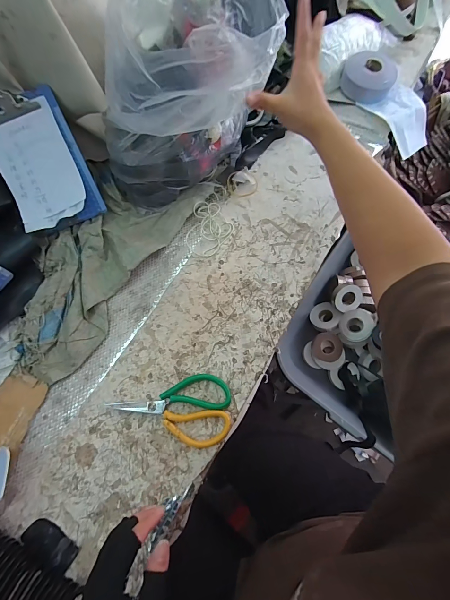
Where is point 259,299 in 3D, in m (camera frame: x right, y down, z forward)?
(0.062, 0.000, 0.532)

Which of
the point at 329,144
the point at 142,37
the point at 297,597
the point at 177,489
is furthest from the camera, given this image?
the point at 142,37

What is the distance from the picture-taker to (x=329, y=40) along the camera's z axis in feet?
2.253

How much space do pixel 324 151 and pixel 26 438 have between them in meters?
0.609

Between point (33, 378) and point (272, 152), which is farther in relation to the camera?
point (272, 152)

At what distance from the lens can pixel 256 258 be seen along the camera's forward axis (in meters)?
0.564

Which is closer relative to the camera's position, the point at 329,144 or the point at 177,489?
the point at 329,144

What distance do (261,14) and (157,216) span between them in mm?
376

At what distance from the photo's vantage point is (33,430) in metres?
0.466

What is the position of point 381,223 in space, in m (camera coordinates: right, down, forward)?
(0.186, -0.091, 0.352)

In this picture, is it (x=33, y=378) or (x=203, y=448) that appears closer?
(x=203, y=448)

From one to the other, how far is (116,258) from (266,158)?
389 mm

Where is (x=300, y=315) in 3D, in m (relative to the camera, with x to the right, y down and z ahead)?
(0.226, 0.046, 0.883)

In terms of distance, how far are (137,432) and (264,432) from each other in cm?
25.0

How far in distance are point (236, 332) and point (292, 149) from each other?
44.1cm

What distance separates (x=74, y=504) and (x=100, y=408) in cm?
13.1

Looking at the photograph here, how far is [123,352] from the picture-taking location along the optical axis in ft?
1.662

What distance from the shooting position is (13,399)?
0.481 meters

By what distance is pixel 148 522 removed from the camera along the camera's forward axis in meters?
0.319

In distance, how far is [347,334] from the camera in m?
0.833

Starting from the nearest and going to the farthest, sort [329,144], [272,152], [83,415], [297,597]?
[297,597] → [329,144] → [83,415] → [272,152]

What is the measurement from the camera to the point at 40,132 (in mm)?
519

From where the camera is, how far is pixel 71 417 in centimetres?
47.1
